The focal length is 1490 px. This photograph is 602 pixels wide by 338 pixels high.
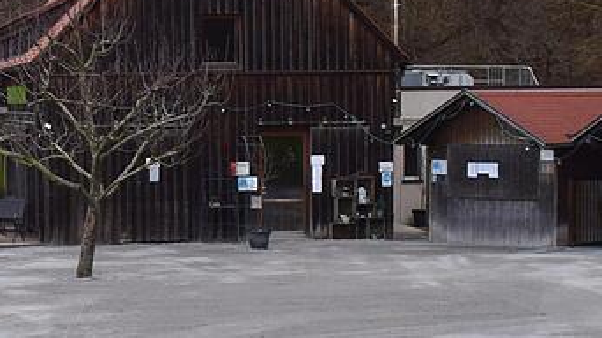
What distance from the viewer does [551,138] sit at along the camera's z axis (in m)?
33.1

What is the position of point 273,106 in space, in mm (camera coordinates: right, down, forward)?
(-678, -1556, 37219)

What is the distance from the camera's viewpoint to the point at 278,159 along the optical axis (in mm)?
42480

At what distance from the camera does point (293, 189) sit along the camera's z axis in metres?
42.9

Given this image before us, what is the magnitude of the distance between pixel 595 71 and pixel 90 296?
30.3 m

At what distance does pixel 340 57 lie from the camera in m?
37.8

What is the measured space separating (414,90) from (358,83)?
422cm

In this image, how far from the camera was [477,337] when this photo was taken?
1919 cm

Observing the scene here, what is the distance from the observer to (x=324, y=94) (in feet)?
123

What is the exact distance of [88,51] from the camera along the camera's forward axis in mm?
35390

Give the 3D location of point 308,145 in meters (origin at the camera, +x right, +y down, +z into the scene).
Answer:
(0.20, -0.60, 37.62)

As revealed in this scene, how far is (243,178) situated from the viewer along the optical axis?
120ft

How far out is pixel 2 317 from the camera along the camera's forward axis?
2181 cm

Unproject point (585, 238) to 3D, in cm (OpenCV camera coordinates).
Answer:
(651, 159, 3415)

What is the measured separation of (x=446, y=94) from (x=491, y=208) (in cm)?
802

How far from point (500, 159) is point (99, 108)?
9.22m

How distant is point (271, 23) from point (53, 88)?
5.90 m
